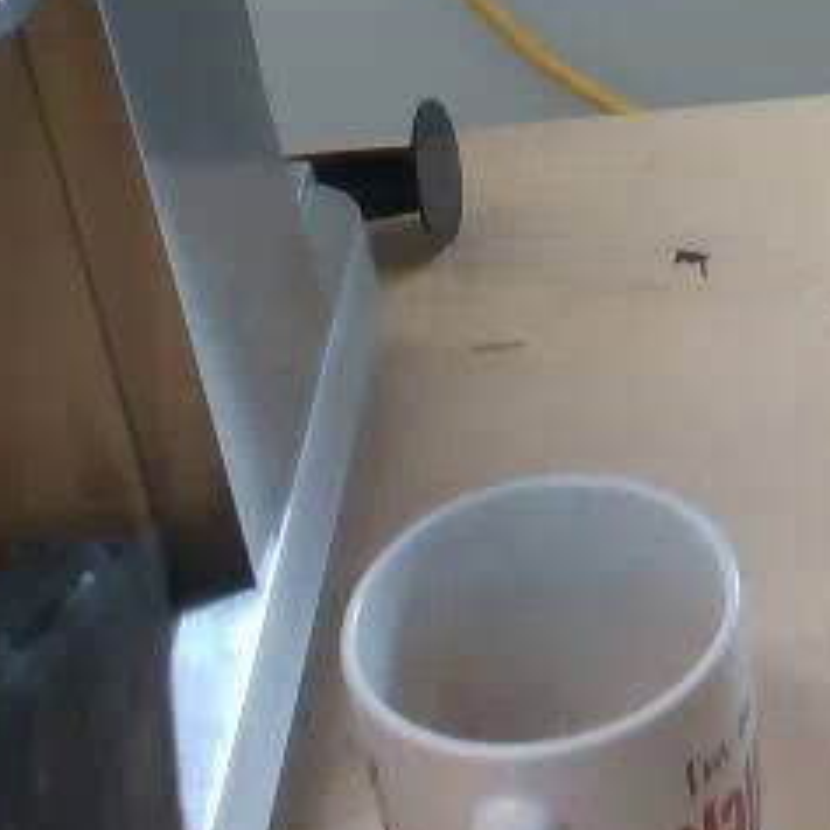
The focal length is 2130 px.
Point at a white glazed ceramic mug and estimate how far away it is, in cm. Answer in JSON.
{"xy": [548, 667], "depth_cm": 49.3}
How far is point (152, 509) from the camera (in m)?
0.508
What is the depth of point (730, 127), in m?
0.785
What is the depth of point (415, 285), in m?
0.715
